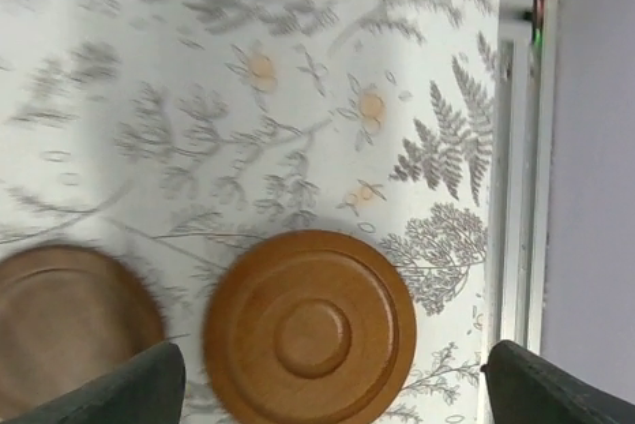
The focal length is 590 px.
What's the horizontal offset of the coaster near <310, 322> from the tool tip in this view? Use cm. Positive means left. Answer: 1.3
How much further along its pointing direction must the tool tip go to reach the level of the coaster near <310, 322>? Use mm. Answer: 92
